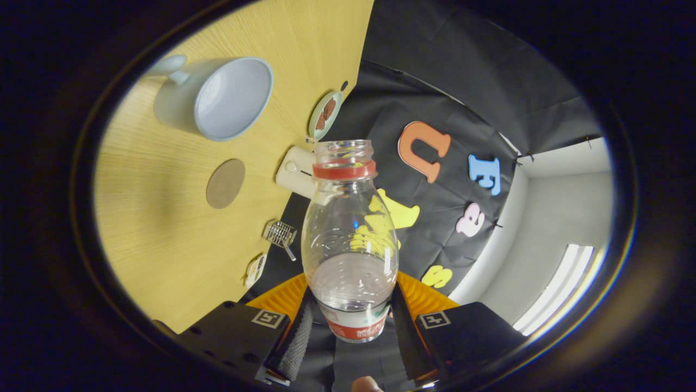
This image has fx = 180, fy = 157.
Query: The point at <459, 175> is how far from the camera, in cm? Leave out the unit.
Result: 97.5
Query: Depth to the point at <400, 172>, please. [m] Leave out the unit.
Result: 0.893
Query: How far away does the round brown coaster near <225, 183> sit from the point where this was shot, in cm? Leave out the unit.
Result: 26.5
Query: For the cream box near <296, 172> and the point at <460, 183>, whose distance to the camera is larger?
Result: point at <460, 183>
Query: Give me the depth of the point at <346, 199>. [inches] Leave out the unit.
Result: 3.6
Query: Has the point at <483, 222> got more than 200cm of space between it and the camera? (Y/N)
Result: N
